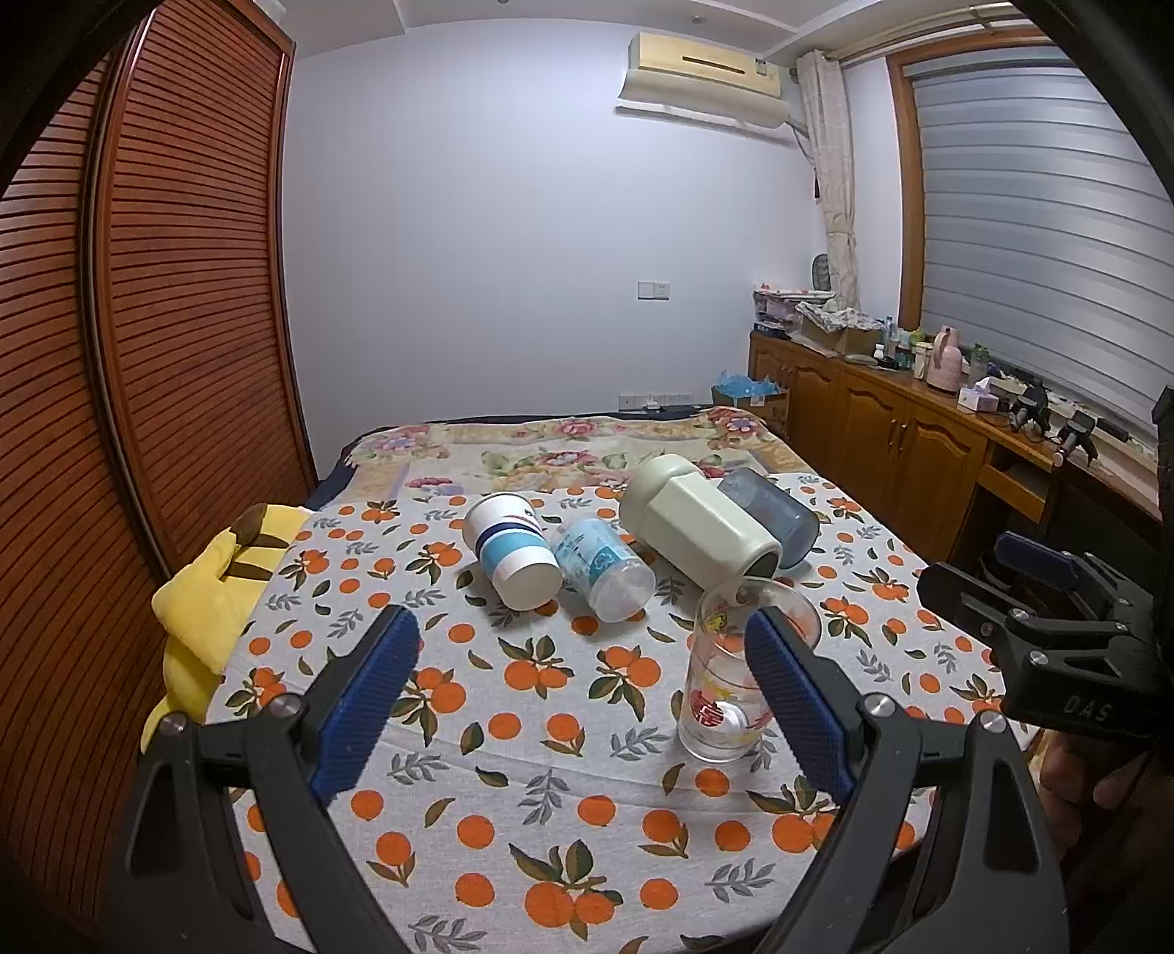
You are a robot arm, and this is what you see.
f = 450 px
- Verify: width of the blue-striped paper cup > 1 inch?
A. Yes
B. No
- A. Yes
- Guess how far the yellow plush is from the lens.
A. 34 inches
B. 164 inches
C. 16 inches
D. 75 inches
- C. 16 inches
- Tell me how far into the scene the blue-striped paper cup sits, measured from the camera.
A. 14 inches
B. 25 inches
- A. 14 inches
